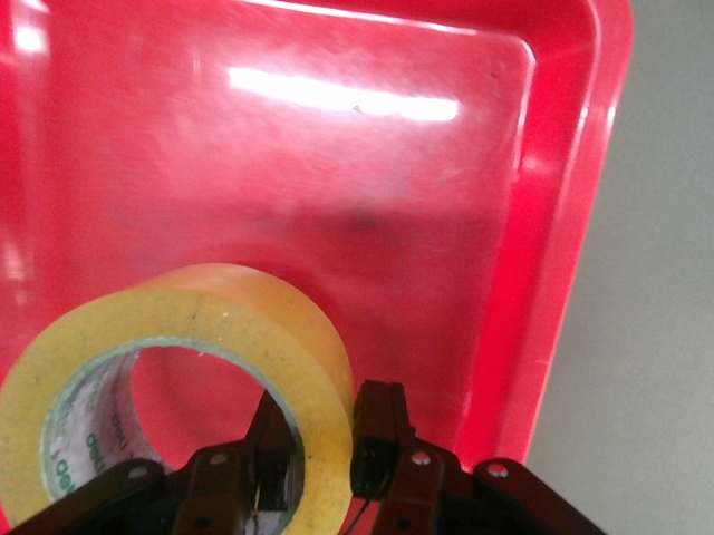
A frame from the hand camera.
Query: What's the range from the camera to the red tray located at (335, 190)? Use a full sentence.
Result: The distance from the camera to the red tray located at (335, 190) is 7.6 in.
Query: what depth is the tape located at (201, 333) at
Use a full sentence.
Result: From the lens, the tape located at (201, 333) is about 4.6 in away.
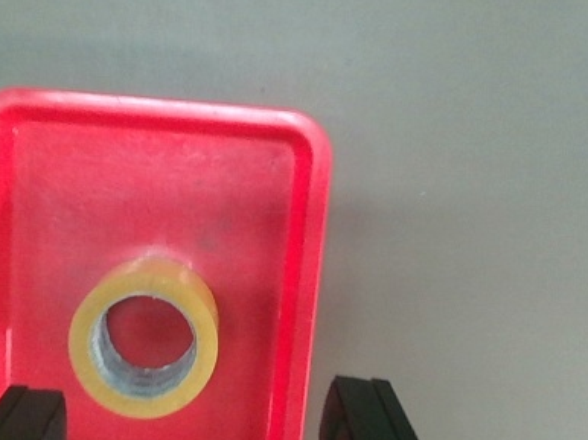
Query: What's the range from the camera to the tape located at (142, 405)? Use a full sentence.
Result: The distance from the camera to the tape located at (142, 405) is 17.3 in.
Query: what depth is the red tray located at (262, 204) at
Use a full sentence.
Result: From the lens, the red tray located at (262, 204) is about 18.3 in away.
